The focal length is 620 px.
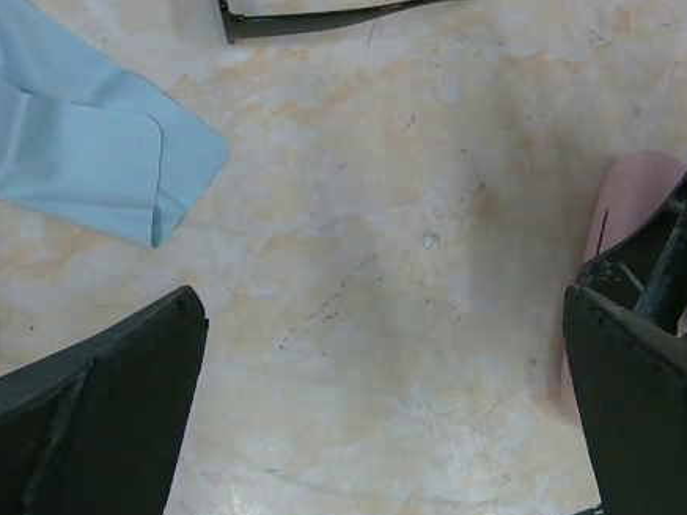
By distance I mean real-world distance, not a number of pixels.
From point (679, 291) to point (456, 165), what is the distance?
13.8cm

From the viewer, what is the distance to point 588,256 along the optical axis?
0.350 meters

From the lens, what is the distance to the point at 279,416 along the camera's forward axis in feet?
1.001

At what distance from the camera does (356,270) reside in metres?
0.320

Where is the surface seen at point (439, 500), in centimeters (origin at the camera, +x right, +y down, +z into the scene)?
(5.0, 12.4, 31.8)

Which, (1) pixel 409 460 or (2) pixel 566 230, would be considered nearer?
(1) pixel 409 460

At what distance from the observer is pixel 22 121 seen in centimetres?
27.8

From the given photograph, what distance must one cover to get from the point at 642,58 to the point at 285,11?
227 mm

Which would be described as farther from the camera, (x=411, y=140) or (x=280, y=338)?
(x=411, y=140)

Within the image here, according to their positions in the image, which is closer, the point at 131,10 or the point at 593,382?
the point at 593,382

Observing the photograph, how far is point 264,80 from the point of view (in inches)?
12.57

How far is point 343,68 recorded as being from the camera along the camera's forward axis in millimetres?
329

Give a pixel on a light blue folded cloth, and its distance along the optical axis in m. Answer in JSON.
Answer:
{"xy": [60, 137], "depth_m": 0.286}

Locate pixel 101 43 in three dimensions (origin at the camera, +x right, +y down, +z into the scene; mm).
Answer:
(-119, -106, 303)

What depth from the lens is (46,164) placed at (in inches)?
11.16

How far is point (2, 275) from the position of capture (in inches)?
11.20

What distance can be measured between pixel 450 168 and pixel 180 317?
0.231 meters

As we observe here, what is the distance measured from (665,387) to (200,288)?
0.791ft
